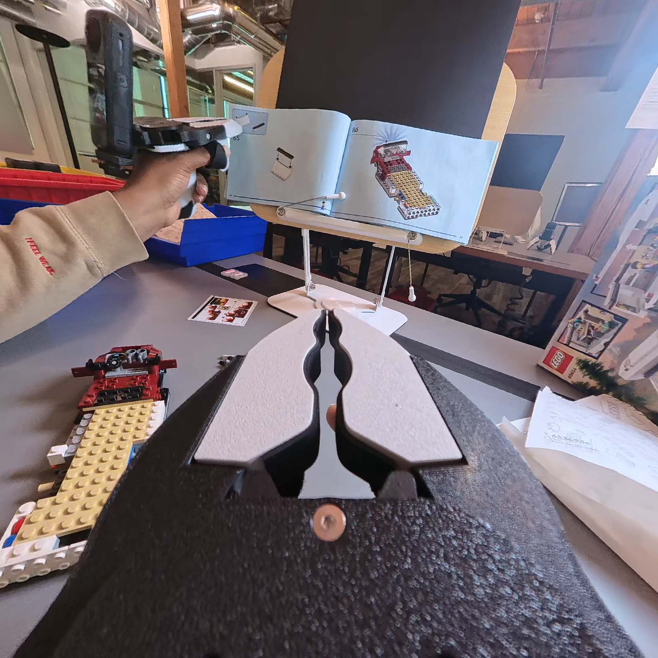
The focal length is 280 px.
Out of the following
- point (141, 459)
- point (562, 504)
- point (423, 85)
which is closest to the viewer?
point (141, 459)

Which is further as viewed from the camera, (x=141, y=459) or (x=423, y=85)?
(x=423, y=85)

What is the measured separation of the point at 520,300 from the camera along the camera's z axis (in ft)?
10.543

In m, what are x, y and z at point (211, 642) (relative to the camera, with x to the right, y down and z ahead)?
(-0.016, 0.043, 0.038)

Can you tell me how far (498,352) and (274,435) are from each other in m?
0.479

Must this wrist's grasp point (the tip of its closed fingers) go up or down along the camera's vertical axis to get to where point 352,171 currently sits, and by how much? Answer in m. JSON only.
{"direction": "up", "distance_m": 0.206}

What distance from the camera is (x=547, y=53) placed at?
159.93 inches

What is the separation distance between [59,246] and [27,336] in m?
0.123

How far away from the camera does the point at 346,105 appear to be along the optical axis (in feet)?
1.220

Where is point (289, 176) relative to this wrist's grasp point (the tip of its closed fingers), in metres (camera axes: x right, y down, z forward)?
(-0.057, -0.209, 0.249)

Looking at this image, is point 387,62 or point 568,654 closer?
point 568,654

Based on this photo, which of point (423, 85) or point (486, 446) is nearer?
point (486, 446)

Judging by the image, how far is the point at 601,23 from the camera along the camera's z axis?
3.616m

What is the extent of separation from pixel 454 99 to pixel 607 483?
16.55 inches

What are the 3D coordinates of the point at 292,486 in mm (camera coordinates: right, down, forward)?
(-28, 118, 207)

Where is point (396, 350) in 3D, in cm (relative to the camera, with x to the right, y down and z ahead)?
(2.4, 0.8, 9.9)

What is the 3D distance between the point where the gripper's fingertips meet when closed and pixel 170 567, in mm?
113

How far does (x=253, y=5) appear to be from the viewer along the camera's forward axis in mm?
3484

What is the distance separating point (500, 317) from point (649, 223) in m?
2.665

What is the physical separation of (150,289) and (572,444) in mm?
595

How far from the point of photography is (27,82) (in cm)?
460.5

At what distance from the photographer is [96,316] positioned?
38.3 cm

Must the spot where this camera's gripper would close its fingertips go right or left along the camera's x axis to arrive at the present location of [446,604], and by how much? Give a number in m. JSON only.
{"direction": "right", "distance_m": 0.018}

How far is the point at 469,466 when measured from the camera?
0.062 m

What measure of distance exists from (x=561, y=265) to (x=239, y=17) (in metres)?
4.463

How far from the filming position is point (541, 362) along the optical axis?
1.381 ft

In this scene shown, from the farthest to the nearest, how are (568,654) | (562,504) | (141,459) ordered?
(562,504), (141,459), (568,654)
